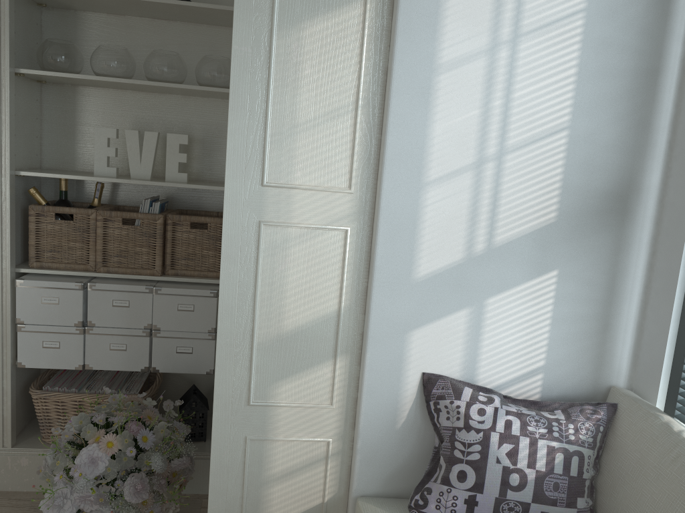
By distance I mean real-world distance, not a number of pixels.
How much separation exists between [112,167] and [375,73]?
4.92 feet

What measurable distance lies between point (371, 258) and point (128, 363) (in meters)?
1.45

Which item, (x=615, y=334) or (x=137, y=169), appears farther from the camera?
(x=137, y=169)

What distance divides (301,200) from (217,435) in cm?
69

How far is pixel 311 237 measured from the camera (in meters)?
1.59

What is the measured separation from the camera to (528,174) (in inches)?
62.5

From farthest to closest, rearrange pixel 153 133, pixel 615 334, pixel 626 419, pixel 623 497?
pixel 153 133
pixel 615 334
pixel 626 419
pixel 623 497

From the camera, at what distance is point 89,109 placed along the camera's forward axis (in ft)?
8.97

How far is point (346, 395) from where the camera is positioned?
1673mm

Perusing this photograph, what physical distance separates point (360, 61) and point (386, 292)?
61 centimetres

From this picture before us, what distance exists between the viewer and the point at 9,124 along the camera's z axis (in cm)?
235

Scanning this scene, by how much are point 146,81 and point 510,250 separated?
1655 mm

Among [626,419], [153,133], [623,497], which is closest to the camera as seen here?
[623,497]

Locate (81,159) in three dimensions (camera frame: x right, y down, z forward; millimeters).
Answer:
(-1219, -451, 2767)

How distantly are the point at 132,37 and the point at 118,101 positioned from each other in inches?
11.6

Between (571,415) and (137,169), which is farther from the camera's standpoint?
(137,169)

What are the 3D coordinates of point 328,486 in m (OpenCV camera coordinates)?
(-0.04, 0.67, 1.71)

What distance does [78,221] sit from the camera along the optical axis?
2527mm

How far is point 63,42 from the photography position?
2.44 meters

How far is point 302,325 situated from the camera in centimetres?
163

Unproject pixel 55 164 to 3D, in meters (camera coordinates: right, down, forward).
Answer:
(-1.33, -0.43, 2.76)

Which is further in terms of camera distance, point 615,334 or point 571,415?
point 615,334

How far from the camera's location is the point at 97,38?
269 centimetres
